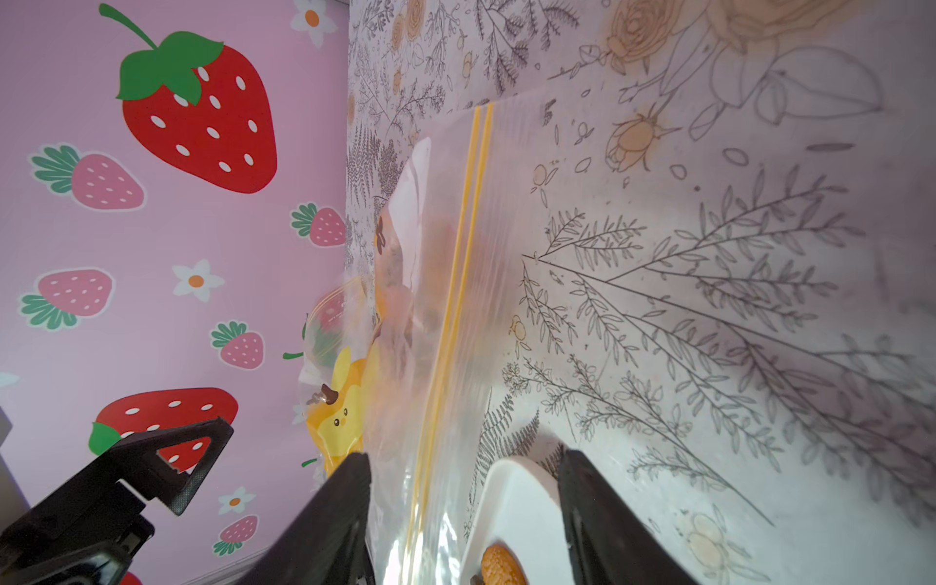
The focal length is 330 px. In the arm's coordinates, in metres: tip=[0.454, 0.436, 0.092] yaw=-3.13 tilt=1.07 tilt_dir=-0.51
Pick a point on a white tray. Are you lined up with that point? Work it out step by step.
White tray: pixel (518, 518)
Spot straight below the gripper: (617, 419)
Offset right in the image: about -0.061 m
Offset up in the image: about -0.073 m
Image right, in the arm's axes = (cos(yaw), sin(yaw)) = (cos(-3.13), sin(-3.13)) = (-1.000, -0.012)
Image up, in the arm's axes = (-sin(yaw), cos(yaw)) = (0.012, -1.000)
Move = offset right * image right + offset up * image up = -0.061 * (-1.000, -0.012) + (-0.073) * (0.012, -1.000) = (0.060, 0.074) m
New position = tip + move = (0.454, 0.436) + (0.060, 0.074) = (0.514, 0.510) m
Distance to move = sqrt(0.060^2 + 0.074^2) = 0.095 m
Lined up (within 0.02 m)? 0.095 >= 0.02, so no
